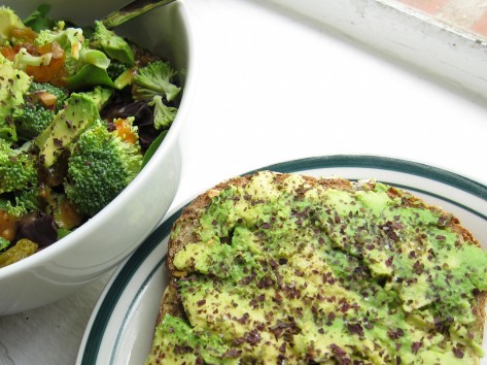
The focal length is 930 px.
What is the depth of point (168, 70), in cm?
39.8
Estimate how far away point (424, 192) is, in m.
0.39
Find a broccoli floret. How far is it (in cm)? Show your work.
Location: (100, 168)
Endpoints: (78, 210), (117, 133)
Apparent span = √((117 - 78)² + (210 - 133)²) = 86 px
True span ≈ 3.4 cm
Depth = focal length × true span / apparent span = 930 × 3.4 / 86 = 36.8 cm
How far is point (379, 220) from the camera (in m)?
0.38
